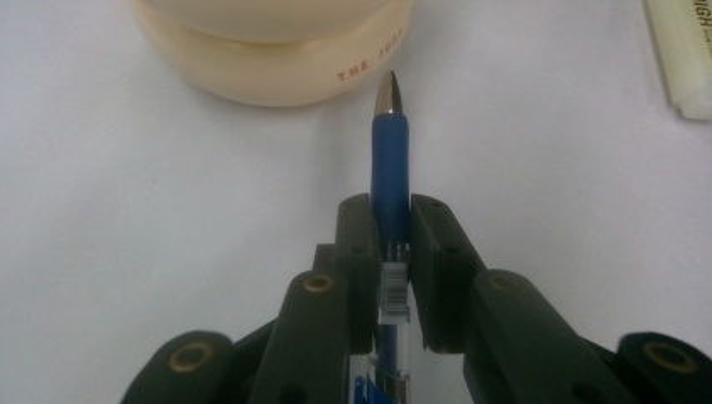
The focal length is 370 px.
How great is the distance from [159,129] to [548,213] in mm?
149

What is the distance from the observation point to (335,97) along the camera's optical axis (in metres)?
0.146

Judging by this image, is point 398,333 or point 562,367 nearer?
point 562,367

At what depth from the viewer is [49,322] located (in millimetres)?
111

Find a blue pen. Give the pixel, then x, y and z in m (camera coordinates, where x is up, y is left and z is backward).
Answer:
[389, 169], at (0.008, -0.009, -0.094)

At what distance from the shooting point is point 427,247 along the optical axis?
0.258ft

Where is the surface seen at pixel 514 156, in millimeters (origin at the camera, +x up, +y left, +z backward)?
(18, -63, -146)

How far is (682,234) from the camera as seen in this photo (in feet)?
0.468

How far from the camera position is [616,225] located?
14.1cm

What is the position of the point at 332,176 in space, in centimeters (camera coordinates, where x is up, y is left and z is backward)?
(0.9, 0.9, -13.5)

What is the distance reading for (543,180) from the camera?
14.4cm

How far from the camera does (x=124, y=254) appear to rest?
0.119 m

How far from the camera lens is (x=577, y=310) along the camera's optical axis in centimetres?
12.9

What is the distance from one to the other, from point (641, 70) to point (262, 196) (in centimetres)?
17.8

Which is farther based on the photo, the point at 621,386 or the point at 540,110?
the point at 540,110

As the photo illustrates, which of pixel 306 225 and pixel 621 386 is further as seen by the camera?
pixel 306 225

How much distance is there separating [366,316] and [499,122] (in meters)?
0.111

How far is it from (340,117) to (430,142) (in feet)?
0.120
